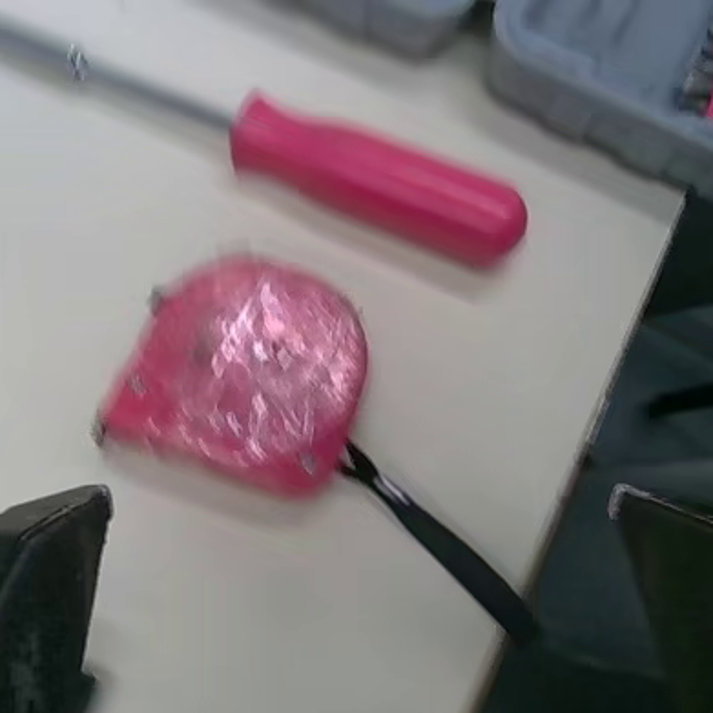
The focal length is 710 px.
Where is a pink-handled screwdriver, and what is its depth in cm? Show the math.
Location: (447, 208)
Endpoints: (235, 166), (263, 97)
Size in the image = √((263 - 235)² + (166 - 97)²) = 74 px
Real size ≈ 2.1 cm
Distance from the camera = focal length × real size / size in the image = 710 × 2.1 / 74 = 20.1 cm
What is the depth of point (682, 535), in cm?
8.3
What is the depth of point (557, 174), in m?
0.23
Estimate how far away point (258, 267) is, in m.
0.19
